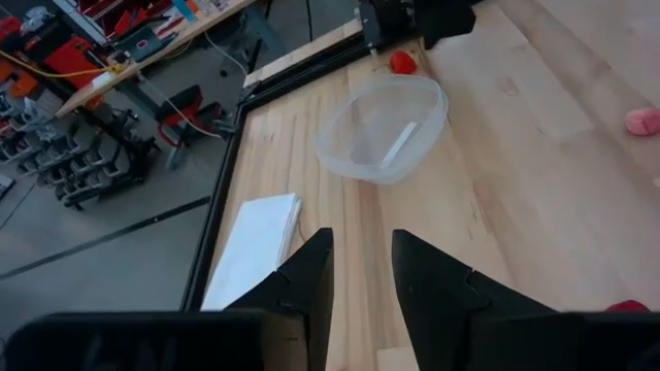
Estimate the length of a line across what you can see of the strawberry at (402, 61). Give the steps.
Actual size ≈ 4.4 cm
Edge pixels: (389, 61), (416, 61)
Size in the image = 416 - 389 = 27 px
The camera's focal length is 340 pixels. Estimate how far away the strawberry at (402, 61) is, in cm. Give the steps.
Depth = focal length × actual size / size in the image = 340 × 4.4 / 27 = 55.4 cm
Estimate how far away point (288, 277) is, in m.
0.071
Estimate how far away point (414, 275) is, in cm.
8.4
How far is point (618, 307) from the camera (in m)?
0.250
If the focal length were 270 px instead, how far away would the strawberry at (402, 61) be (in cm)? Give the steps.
Depth = focal length × actual size / size in the image = 270 × 4.4 / 27 = 44.0 cm
